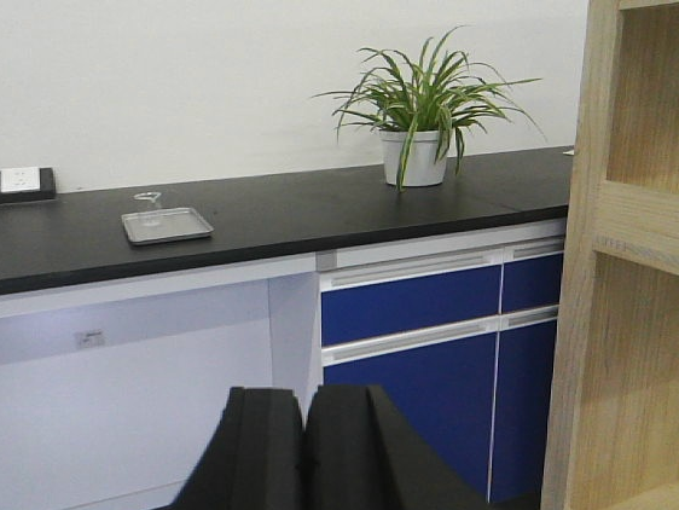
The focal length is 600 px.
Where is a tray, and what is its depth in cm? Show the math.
Pixel: (172, 224)
Endpoints: (126, 230), (206, 220)
Size in pixels = sqrt((206 - 126)^2 + (230 - 220)^2) = 81 px
Real size: about 15.0 cm
Distance = focal length * real size / size in pixels = 600 * 15.0 / 81 = 111.1 cm
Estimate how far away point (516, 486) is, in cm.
140.3
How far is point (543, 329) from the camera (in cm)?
129.8
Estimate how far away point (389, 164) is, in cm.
147.7
